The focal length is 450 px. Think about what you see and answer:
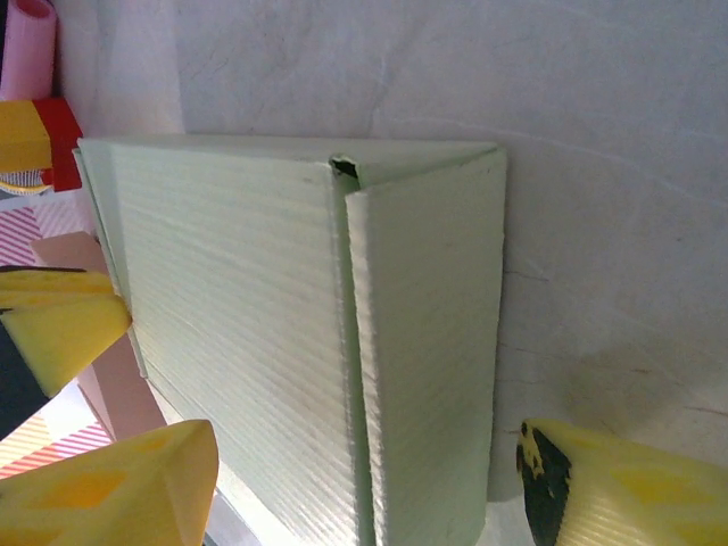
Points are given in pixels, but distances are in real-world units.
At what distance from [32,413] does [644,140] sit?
20.1 centimetres

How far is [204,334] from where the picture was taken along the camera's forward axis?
0.127 metres

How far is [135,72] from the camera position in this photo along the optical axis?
204mm

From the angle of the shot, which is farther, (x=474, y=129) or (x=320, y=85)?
(x=320, y=85)

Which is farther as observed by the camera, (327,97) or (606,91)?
(327,97)

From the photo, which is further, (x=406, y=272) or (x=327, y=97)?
(x=327, y=97)

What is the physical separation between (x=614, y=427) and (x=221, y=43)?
0.155 m

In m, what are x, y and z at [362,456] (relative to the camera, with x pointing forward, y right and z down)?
(0.085, 0.001, 0.035)

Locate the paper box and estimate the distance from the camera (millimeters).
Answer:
(229, 308), 108 millimeters

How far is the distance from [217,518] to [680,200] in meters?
0.399

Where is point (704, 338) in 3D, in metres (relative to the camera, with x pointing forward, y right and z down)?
(0.073, 0.057, 0.010)

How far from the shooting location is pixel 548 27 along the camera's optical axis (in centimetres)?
7.5

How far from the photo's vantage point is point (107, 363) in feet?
1.075

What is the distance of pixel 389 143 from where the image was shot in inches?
3.89

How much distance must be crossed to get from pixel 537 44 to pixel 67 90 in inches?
12.71

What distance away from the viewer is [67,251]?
0.338m

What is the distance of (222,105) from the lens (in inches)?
6.24

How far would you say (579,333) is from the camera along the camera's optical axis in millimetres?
88
